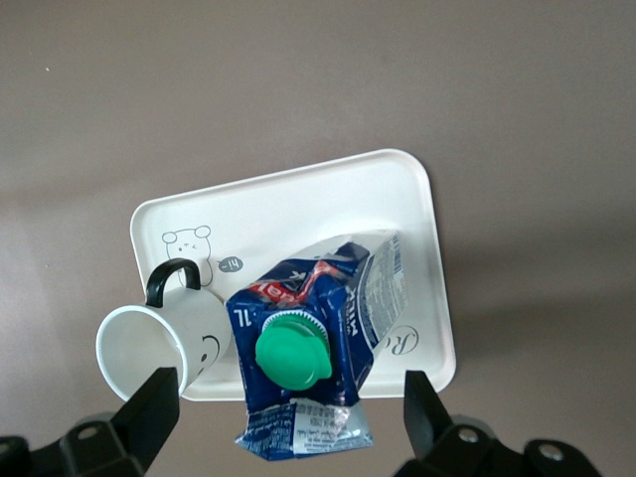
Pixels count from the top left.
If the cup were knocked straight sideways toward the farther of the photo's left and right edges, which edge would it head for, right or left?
Right
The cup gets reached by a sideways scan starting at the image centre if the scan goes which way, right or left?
Left
